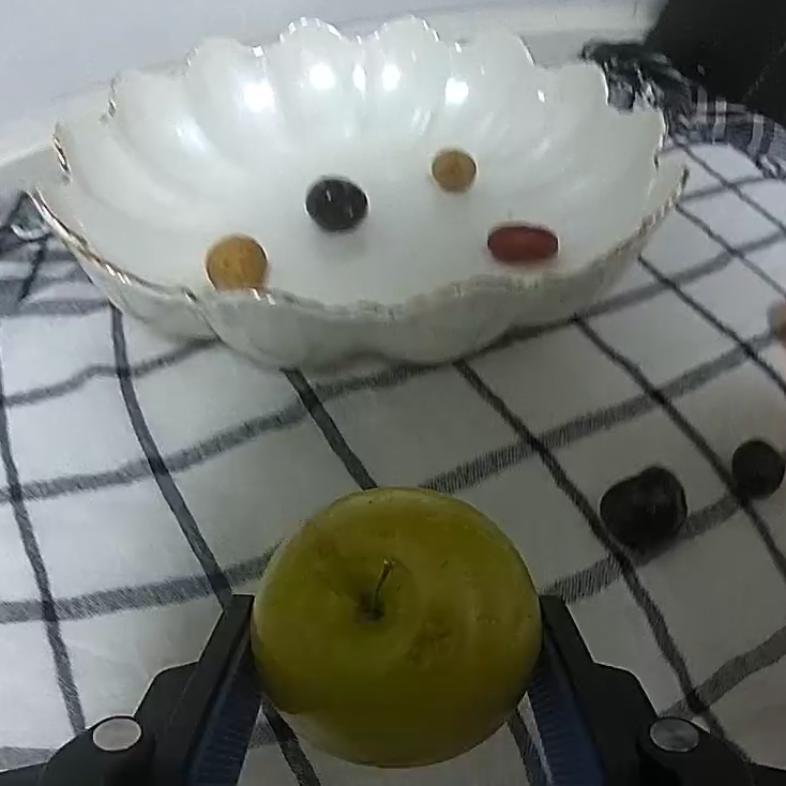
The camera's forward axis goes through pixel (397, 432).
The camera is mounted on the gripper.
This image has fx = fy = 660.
- Give three numbers, x, y, z, in mm: the position of the green apple relative to the camera, with axes x right, y up, z backward.
= (1, -24, -92)
